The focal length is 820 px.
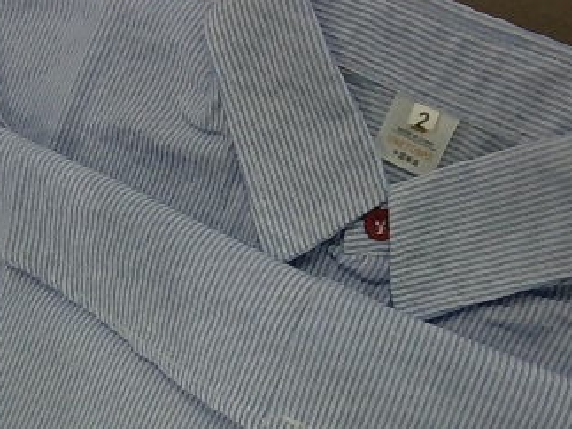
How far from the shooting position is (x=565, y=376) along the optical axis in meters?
0.291

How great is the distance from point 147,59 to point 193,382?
13.1 cm

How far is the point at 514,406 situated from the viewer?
275 mm

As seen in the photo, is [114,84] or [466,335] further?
[114,84]

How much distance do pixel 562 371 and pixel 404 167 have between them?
3.62 inches

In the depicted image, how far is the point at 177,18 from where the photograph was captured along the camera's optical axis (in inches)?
13.10

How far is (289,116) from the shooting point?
317 millimetres

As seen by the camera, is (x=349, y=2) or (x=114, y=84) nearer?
(x=349, y=2)

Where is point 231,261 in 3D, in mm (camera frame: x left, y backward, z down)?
(21, -311, 18)

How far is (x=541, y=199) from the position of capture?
287 mm

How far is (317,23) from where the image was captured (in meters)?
0.316

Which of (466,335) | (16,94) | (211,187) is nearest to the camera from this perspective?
(466,335)

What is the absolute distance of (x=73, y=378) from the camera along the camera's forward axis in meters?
0.344

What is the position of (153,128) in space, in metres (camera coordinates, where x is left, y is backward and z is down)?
(0.054, -0.334, -0.035)

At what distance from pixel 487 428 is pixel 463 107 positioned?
0.114 m

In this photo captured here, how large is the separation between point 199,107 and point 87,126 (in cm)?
5.0

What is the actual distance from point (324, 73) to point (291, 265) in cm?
7.3

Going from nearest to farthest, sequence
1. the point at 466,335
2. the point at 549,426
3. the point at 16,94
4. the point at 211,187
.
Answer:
1. the point at 549,426
2. the point at 466,335
3. the point at 211,187
4. the point at 16,94

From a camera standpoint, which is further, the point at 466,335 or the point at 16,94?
the point at 16,94

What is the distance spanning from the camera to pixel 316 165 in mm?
314

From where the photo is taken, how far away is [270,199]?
1.034ft

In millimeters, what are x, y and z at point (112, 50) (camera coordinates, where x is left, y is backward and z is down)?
(71, -339, -67)
